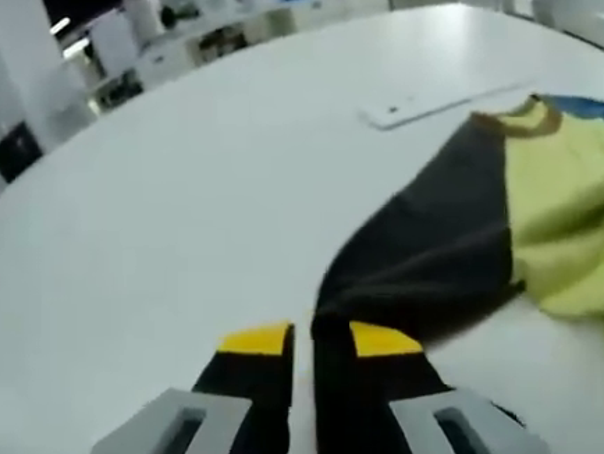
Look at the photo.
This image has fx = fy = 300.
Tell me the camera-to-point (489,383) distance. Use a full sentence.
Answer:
The range from the camera to point (489,383) is 115 mm.
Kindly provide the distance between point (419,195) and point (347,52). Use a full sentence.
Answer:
Taking depth into account, point (419,195) and point (347,52) are 404 mm apart.
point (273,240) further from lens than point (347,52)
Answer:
no
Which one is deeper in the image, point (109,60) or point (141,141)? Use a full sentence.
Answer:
Of point (141,141) and point (109,60), the one with the larger depth is point (109,60).
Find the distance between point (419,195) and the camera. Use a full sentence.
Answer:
Seen from the camera, point (419,195) lies at a depth of 205 mm.
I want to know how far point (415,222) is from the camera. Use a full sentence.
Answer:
The range from the camera to point (415,222) is 190 mm.
